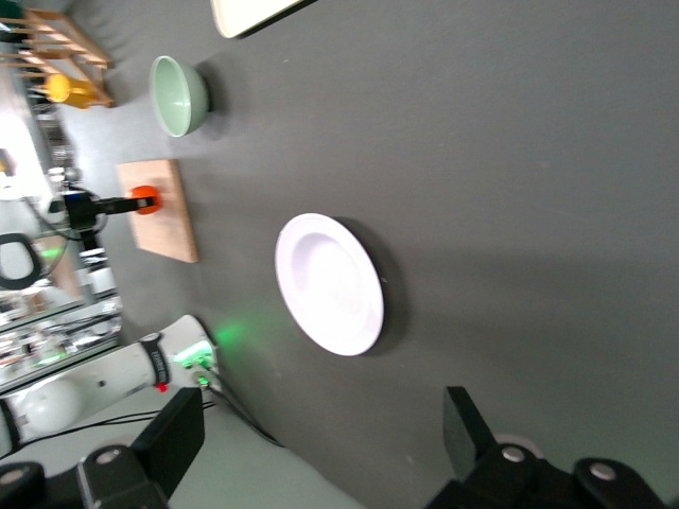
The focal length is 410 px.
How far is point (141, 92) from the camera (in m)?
0.914
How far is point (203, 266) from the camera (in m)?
0.954
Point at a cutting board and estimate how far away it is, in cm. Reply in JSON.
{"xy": [163, 232], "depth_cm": 102.8}
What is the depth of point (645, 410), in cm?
37.9
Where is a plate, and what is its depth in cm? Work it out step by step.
Position in the image: (329, 281)
Edge pixels: (296, 218), (363, 352)
Size in the image = sqrt((363 - 296)^2 + (352 - 218)^2) = 150 px
Physical size ≈ 21.8 cm
Depth = focal length * physical size / size in the image = 410 * 21.8 / 150 = 59.6 cm
